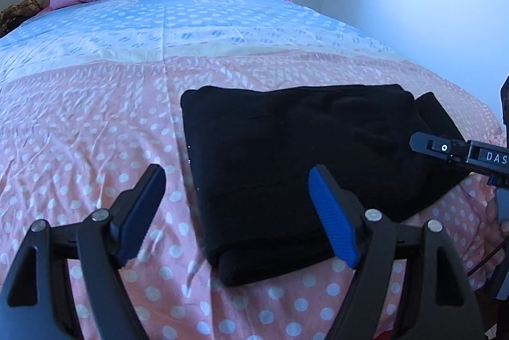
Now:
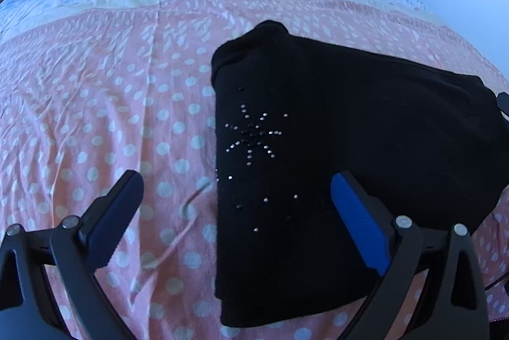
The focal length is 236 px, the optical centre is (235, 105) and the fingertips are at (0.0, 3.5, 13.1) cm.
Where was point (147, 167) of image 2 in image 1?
[189, 179]
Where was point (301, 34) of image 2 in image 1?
[286, 83]
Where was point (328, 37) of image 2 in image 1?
[307, 83]
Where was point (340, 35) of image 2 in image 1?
[316, 81]
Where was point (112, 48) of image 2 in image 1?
[130, 95]
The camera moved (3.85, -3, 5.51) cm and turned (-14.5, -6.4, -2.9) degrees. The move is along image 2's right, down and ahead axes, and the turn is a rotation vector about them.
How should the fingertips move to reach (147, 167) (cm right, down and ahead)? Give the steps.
Match in image 1: (189, 179)
Lens distortion: small
Corrected for the turn = (189, 179) rotated by (14.5, 6.4, 2.9) degrees = (215, 115)
Disparity in x = 215 - 147 = 68 px
Pixels from centre = 215 - 235 = -20 px
Depth = (focal length * move right - pixels from centre * move ahead) / disparity = (236 * 3.85 - (-20) * 5.51) / 68 = (908.6 - (-110.2)) / 68 = 1018.8 / 68 = 15.0 cm
Right of the camera ~ -6.0 cm
Down from the camera ~ 4.2 cm
Offset = (right, down, depth) - fingertips = (-6.0, 4.2, 15.0) - (0.0, 3.5, 13.1) = (-6.0, 0.7, 1.9) cm
Between the fingers? no
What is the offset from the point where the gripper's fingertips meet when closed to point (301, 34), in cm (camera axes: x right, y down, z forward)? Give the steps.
Match in image 1: (286, 83)
Lens distortion: too large to triangulate
Depth by eye ~ 25.3 cm
Right of the camera ~ 7.6 cm
Down from the camera ~ -8.1 cm
Offset = (right, down, depth) - fingertips = (7.6, -8.1, 25.3) - (0.0, 3.5, 13.1) = (7.6, -11.6, 12.2) cm
Between the fingers? no
